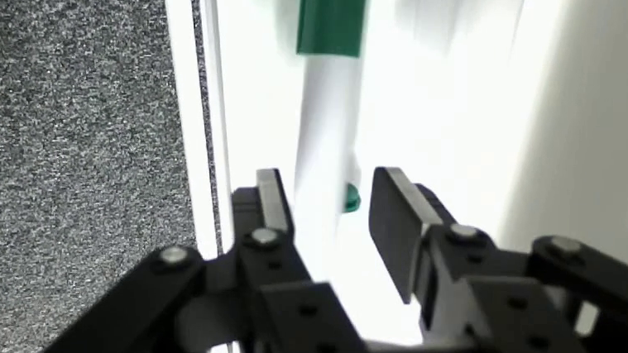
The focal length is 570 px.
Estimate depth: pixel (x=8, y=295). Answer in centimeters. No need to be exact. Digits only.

95

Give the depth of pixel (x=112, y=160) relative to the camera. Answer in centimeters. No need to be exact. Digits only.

90

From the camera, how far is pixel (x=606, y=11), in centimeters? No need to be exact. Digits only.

48

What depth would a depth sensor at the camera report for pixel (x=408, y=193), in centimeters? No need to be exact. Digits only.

16

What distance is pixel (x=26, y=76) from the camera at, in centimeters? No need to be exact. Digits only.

78

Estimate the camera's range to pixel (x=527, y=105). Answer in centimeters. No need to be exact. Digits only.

55

